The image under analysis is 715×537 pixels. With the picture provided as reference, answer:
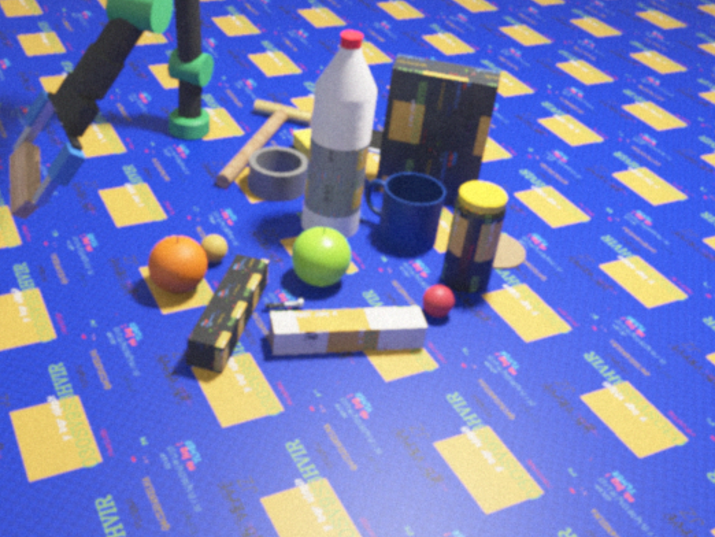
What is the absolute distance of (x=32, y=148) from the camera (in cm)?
116.6

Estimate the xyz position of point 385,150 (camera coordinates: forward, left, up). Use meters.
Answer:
(1.472, -0.045, 0.190)

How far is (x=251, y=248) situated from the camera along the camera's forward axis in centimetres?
134.8

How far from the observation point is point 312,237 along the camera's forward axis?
1256mm

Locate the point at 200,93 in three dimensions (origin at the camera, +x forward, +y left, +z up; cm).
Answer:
(156.4, 27.1, 30.2)

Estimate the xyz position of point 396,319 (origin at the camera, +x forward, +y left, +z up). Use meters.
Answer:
(1.195, -0.050, -0.066)

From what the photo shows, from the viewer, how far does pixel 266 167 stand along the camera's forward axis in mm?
1513

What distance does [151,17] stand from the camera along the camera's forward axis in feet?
3.44

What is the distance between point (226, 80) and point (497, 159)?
56.2cm

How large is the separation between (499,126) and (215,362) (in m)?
0.88

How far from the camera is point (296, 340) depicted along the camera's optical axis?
1.16 metres

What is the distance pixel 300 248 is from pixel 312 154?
0.511 feet

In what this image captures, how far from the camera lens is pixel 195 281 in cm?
121.6

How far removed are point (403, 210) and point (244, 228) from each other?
0.24 meters

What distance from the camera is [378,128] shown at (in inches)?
67.21

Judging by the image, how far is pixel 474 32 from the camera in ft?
7.09
